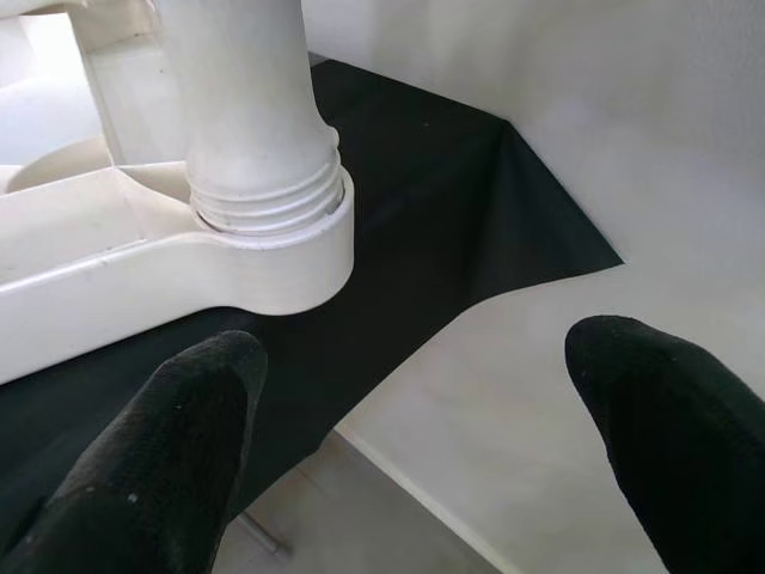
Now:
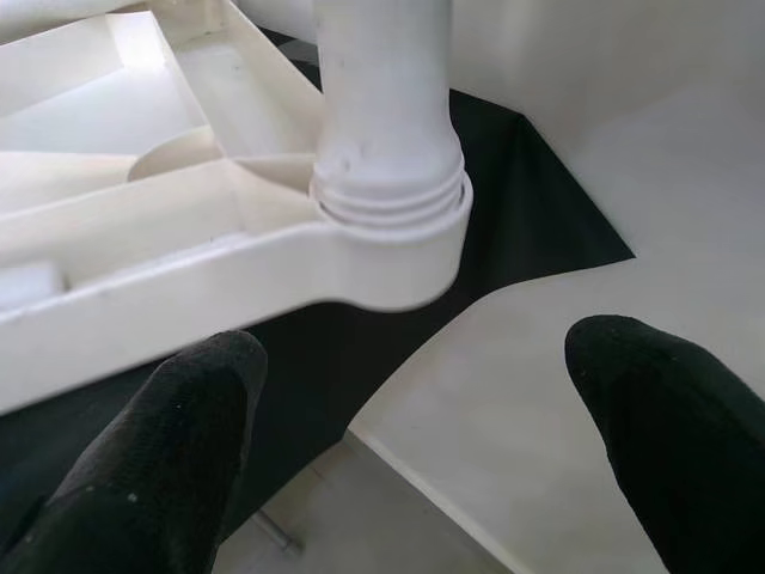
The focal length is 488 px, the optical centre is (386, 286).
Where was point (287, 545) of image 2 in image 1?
[276, 550]
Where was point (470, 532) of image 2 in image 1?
[459, 533]
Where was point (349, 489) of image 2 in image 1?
[338, 492]
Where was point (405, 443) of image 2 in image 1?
[392, 444]
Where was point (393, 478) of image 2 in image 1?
[382, 481]
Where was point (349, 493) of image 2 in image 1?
[338, 496]
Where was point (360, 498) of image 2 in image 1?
[349, 500]
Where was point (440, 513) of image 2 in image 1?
[429, 514]
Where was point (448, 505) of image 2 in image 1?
[436, 505]
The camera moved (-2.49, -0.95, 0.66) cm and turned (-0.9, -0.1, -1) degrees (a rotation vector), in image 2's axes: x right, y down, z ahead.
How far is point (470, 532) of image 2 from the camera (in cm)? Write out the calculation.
Same point in image 1: (459, 533)
Lens distortion: small
Without the rotation = (459, 533) rotated by (0.9, 0.1, 1) degrees = (455, 525)
Parallax in x = 455 - 470 = -15 px
Pixels from centre = 455 - 386 = 69 px
Depth = (focal length * move right - pixels from centre * move ahead) / parallax = (488 * (-2.49) - 69 * 0.66) / (-15) = (-1215.12 - 45.54) / (-15) = -1260.66 / (-15) = 84.0 cm
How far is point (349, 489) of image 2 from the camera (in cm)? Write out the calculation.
Same point in image 1: (338, 492)
Lens distortion: small
Without the rotation = (338, 492) rotated by (0.9, 0.1, 1) degrees = (336, 482)
Parallax in x = 336 - 349 = -13 px
Pixels from centre = 336 - 386 = -50 px
Depth = (focal length * move right - pixels from centre * move ahead) / parallax = (488 * (-2.49) - (-50) * 0.66) / (-13) = (-1215.12 - (-33)) / (-13) = -1182.12 / (-13) = 90.9 cm
